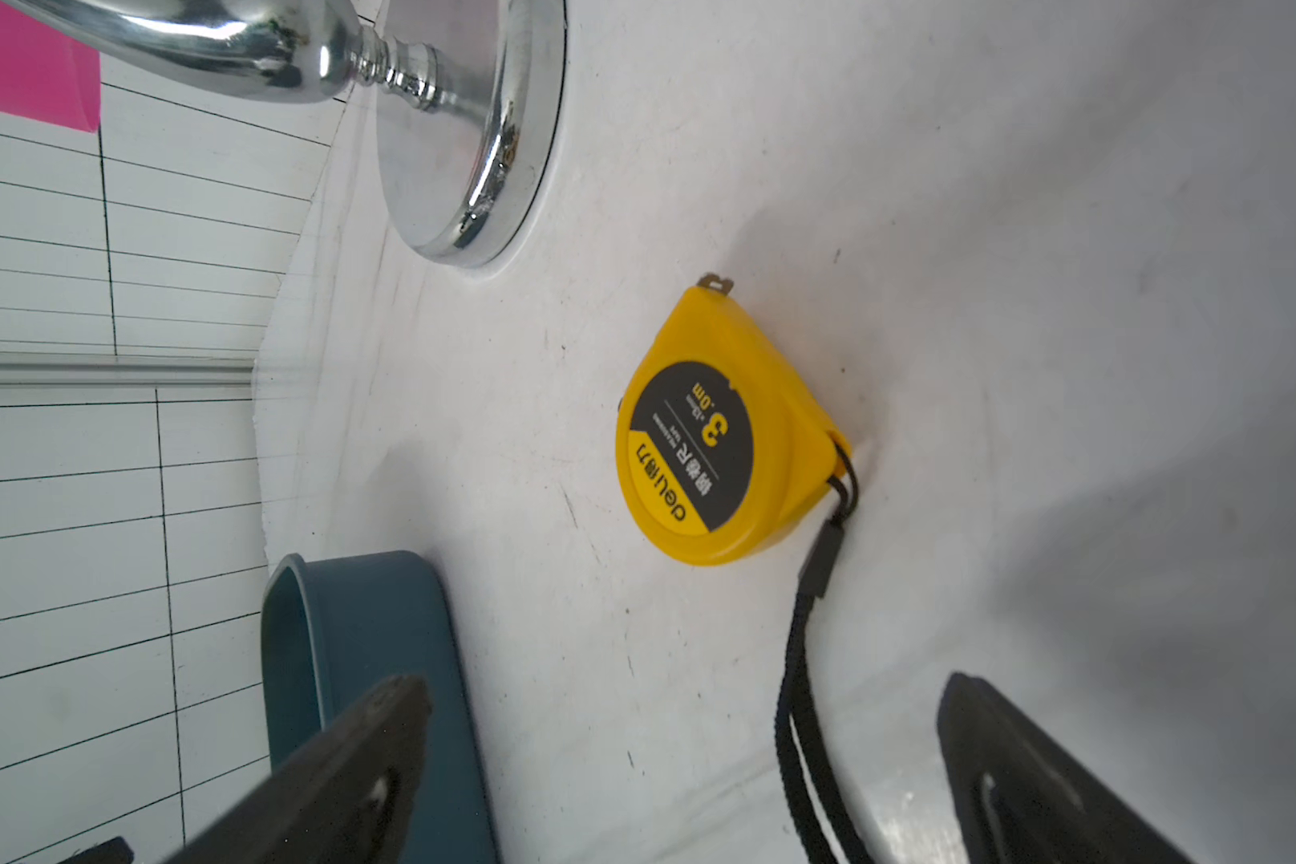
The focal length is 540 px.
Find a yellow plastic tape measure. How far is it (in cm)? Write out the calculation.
Pixel: (728, 460)
Edge pixels: (648, 353), (780, 535)
Apparent span = √((780 - 648)² + (535 - 353)²) = 225 px
Actual span ≈ 5.4 cm
Depth = focal length × actual span / apparent span = 540 × 5.4 / 225 = 13.0 cm
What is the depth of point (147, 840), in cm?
59.3
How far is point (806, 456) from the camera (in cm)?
11.6
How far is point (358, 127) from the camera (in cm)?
39.2
